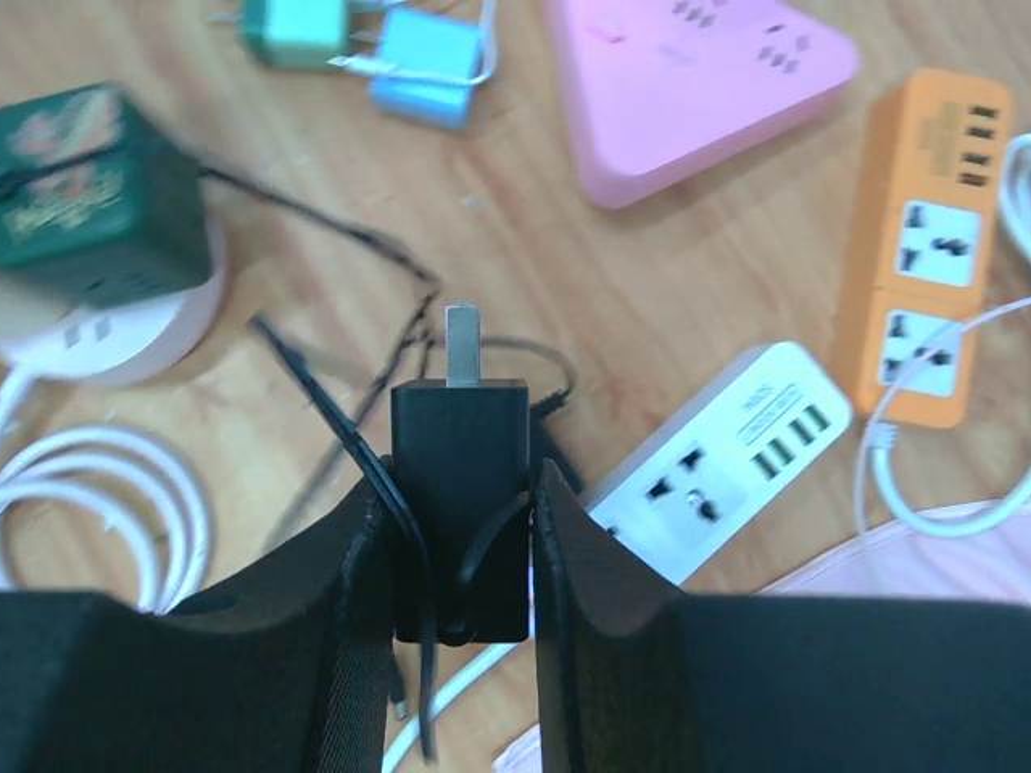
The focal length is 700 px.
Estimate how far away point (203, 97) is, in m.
0.318
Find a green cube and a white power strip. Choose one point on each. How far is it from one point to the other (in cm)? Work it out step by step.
Green cube: pixel (89, 229), depth ≈ 21.6 cm
White power strip: pixel (762, 419), depth ≈ 29.7 cm
Difference in the image plane ≈ 25.0 cm
Depth difference = 29.7 − 21.6 = 8.1 cm
Distance = √(difference in the image plane² + depth difference²) = √(25.0² + 8.1²) = 26.3 cm
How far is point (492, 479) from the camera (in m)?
0.127
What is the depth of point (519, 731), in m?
0.314
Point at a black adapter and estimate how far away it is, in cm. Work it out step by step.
Location: (459, 414)
Edges: (461, 305), (461, 644)
Size in the image = 644 − 305 = 339 px
Actual size ≈ 6.3 cm
Depth = focal length × actual size ÷ size in the image = 700 × 6.3 ÷ 339 = 13.0 cm
